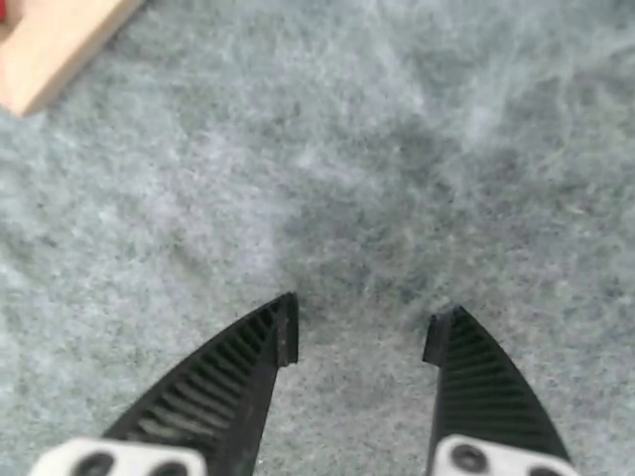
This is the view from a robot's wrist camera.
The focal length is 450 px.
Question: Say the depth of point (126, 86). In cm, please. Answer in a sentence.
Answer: I'd estimate 9.7 centimeters.

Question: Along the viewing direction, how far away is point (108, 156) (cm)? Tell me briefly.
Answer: Maybe 10.3 centimeters.

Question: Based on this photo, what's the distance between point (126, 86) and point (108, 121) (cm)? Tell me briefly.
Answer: Roughly 0.9 centimeters.

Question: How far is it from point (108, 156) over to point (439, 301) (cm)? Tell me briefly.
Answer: Close to 8.8 centimeters.

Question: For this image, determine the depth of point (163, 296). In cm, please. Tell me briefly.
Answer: Depth: 11.7 centimeters.

